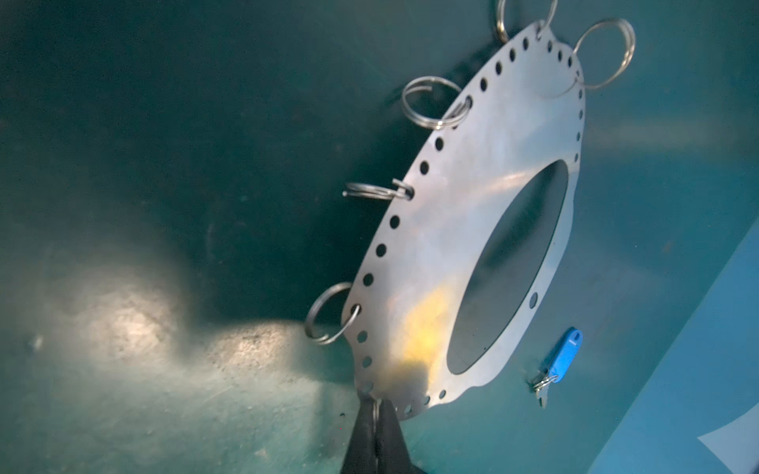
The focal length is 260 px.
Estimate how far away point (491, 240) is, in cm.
14.2
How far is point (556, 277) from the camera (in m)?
0.19
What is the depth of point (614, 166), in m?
0.17
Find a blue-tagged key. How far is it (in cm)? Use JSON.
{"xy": [573, 339], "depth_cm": 23.2}
